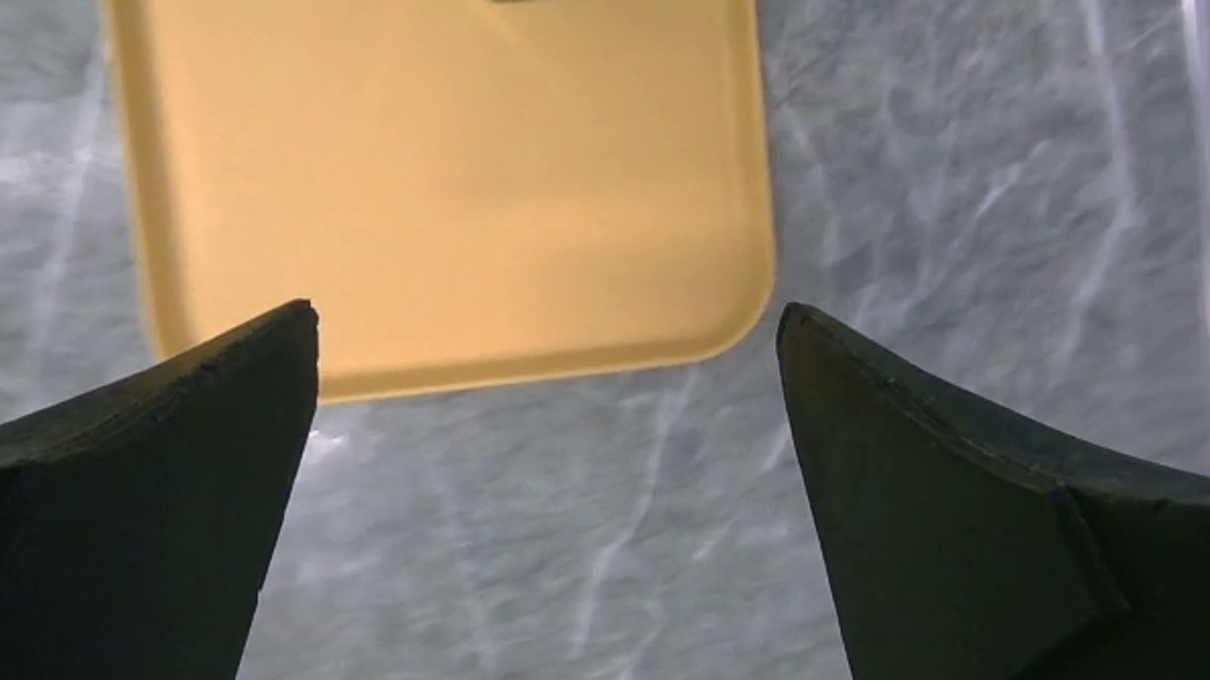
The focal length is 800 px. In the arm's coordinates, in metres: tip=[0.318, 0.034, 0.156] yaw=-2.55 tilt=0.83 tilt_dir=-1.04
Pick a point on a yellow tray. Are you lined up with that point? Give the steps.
Yellow tray: at (504, 191)
Where the gripper would land if lowered straight down: (539, 252)
Error right in the picture ≈ -0.012 m
Error up in the picture ≈ 0.023 m
Picture right, in the arm's axes = (cos(yaw), sin(yaw)) = (cos(-2.55), sin(-2.55)) = (-0.830, -0.558)
Picture up, in the arm's axes = (-sin(yaw), cos(yaw)) = (0.558, -0.830)
Move = error right * picture right + error up * picture up = -0.012 * (-0.830, -0.558) + 0.023 * (0.558, -0.830) = (0.023, -0.012) m
Target = tip + move = (0.318, 0.034) + (0.023, -0.012) = (0.341, 0.022) m
Length of the move = sqrt(0.023^2 + (-0.012)^2) = 0.026 m
Lined up (within 0.02 m)? 0.026 >= 0.02, so no
